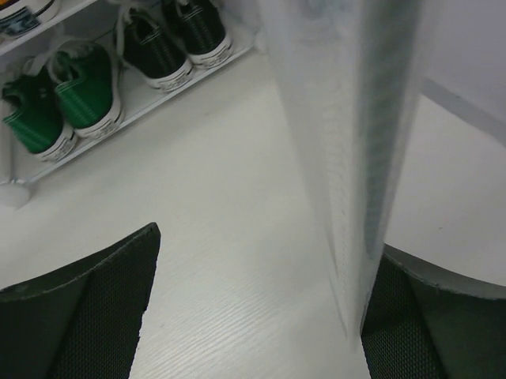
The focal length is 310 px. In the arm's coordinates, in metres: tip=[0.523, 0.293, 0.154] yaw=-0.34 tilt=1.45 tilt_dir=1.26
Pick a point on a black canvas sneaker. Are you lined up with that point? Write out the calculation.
Black canvas sneaker: at (194, 20)
Going straight down, the gripper lands at: (284, 302)
Error right in the picture ~ -0.079 m
Error up in the picture ~ 0.319 m
Picture right, in the arm's axes = (cos(yaw), sin(yaw)) = (cos(-0.34), sin(-0.34)) = (0.943, -0.333)
Picture up, in the arm's axes = (-sin(yaw), cos(yaw)) = (0.333, 0.943)
Move = error right * picture right + error up * picture up = -0.079 * (0.943, -0.333) + 0.319 * (0.333, 0.943) = (0.032, 0.327) m
Goal = tip + move = (0.523, 0.293) + (0.032, 0.327) = (0.555, 0.620) m
Distance to move = sqrt(0.032**2 + 0.327**2) = 0.329 m
Lined up (within 0.02 m)? 0.329 >= 0.02, so no
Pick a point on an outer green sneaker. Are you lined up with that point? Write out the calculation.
Outer green sneaker: at (83, 70)
Going straight down, the gripper lands at: (284, 302)
Error right in the picture ~ -0.220 m
Error up in the picture ~ 0.267 m
Picture right, in the arm's axes = (cos(yaw), sin(yaw)) = (cos(-0.34), sin(-0.34)) = (0.943, -0.333)
Picture up, in the arm's axes = (-sin(yaw), cos(yaw)) = (0.333, 0.943)
Move = error right * picture right + error up * picture up = -0.220 * (0.943, -0.333) + 0.267 * (0.333, 0.943) = (-0.119, 0.325) m
Goal = tip + move = (0.523, 0.293) + (-0.119, 0.325) = (0.404, 0.618) m
Distance to move = sqrt((-0.119)**2 + 0.325**2) = 0.346 m
Lined up (within 0.02 m)? 0.346 >= 0.02, so no
